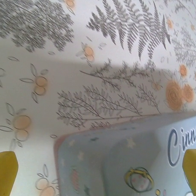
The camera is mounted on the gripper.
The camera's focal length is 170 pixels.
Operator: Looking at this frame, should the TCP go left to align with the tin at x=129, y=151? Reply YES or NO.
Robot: NO
